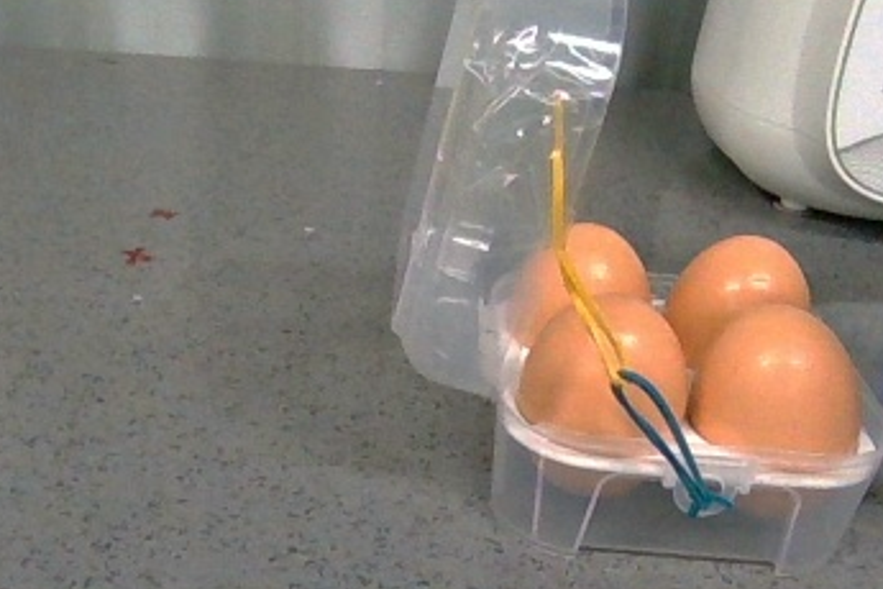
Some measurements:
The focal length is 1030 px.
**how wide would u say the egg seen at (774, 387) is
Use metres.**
0.039

